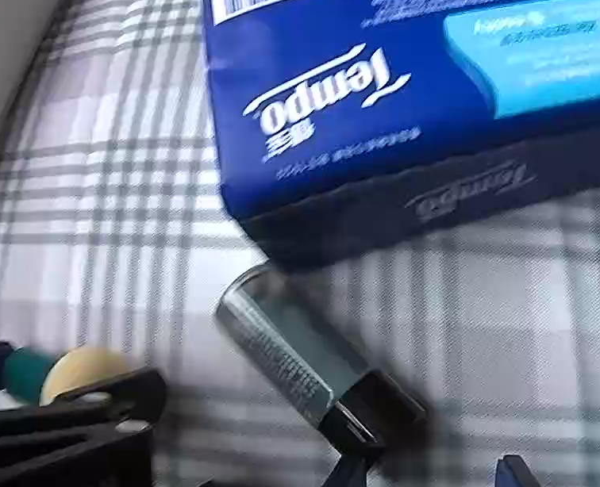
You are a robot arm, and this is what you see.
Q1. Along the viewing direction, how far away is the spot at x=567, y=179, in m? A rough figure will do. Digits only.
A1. 0.18

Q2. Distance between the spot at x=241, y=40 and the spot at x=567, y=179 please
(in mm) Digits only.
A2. 111

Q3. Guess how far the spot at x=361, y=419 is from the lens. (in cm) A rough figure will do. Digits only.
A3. 16

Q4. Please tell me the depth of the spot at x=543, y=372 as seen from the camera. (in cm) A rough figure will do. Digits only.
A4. 17

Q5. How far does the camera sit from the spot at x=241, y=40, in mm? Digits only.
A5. 173

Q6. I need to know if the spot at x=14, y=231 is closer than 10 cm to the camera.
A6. no

